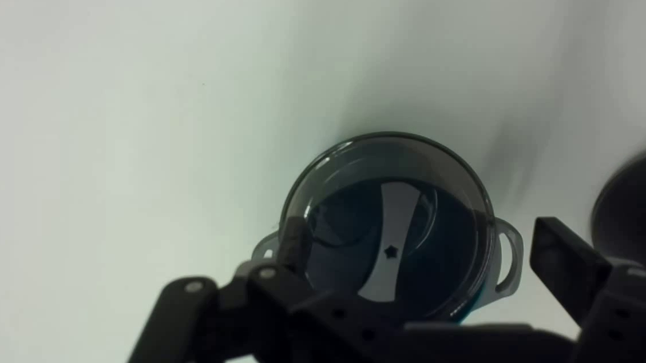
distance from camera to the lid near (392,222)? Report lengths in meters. 0.204 meters
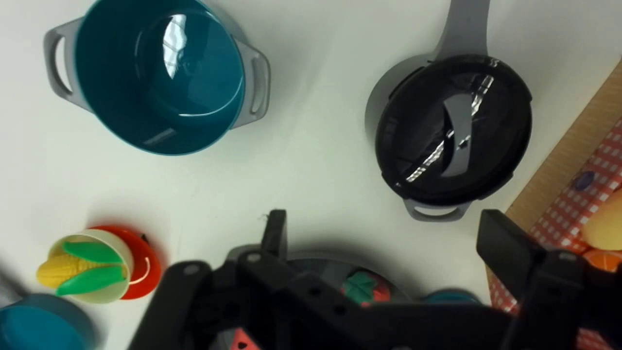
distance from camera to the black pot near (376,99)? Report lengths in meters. 0.312 meters
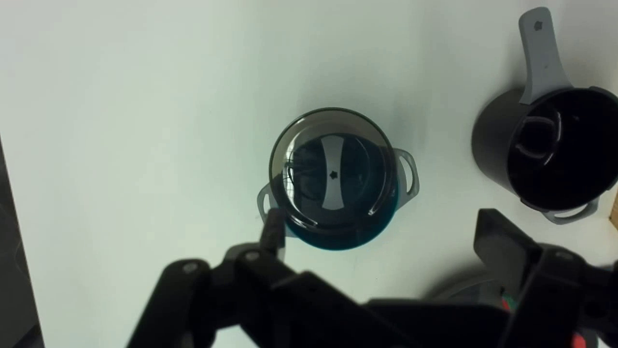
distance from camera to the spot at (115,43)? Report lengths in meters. 0.354 meters
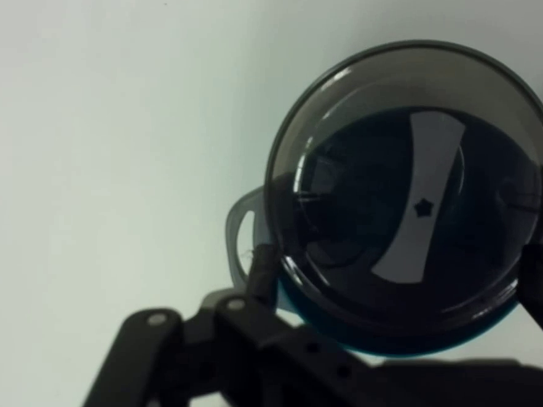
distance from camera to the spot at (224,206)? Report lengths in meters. 0.268 meters
